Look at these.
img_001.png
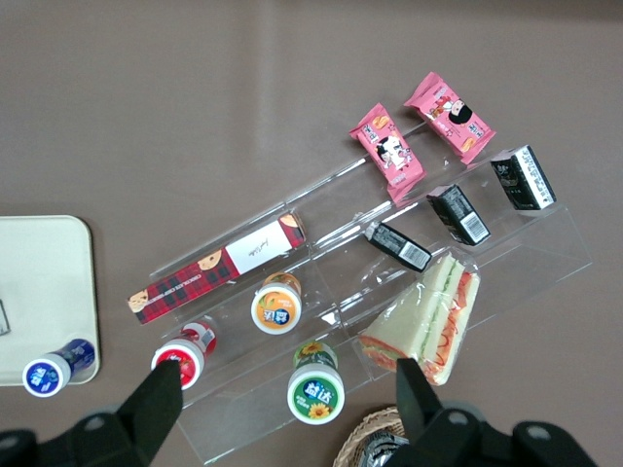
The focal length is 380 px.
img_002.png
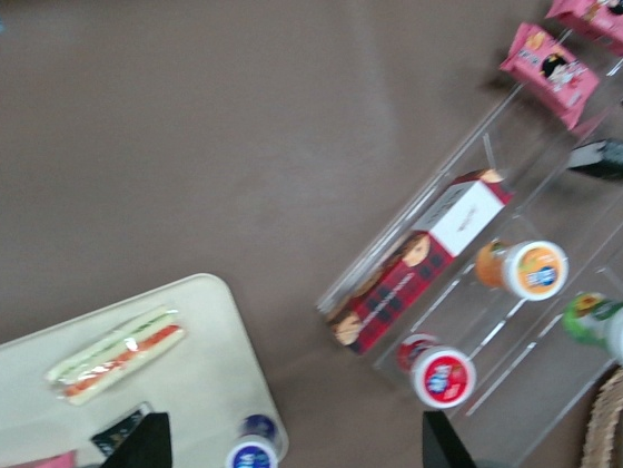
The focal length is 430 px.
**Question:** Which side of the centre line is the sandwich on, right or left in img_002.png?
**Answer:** Left.

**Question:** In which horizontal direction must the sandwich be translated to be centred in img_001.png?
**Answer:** Left.

